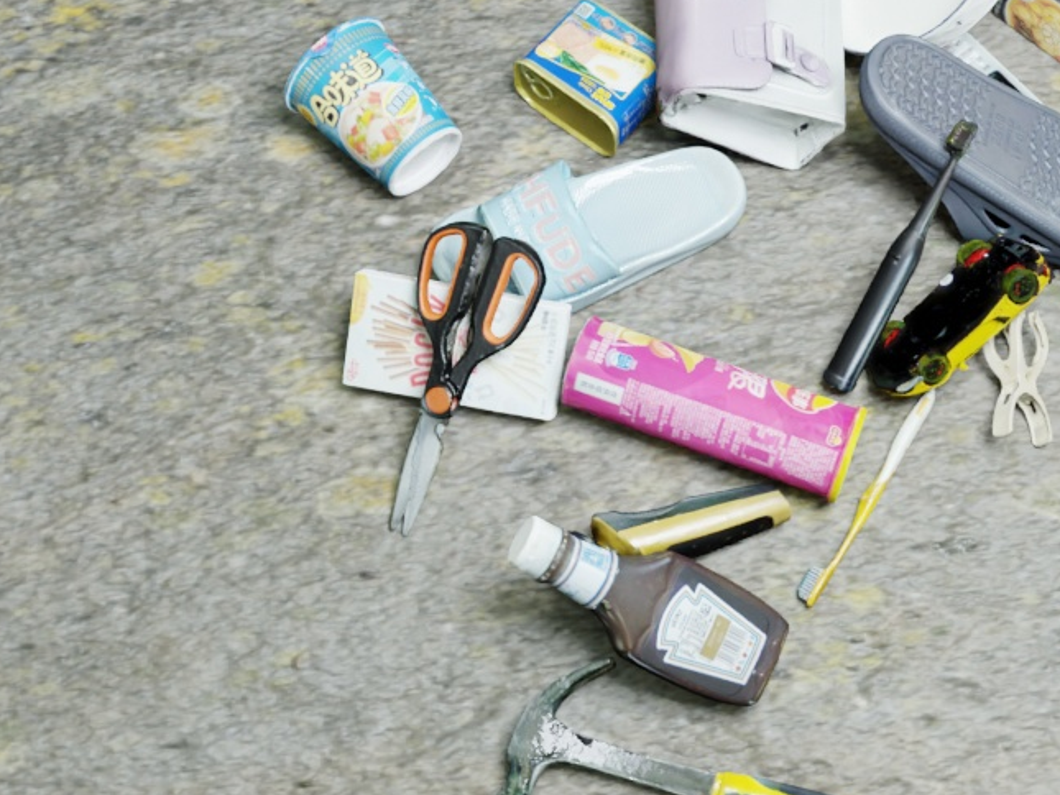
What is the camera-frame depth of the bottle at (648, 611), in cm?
100.3
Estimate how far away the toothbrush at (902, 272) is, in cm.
108.5
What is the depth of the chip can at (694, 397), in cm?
108.0
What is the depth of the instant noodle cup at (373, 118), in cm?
114.7
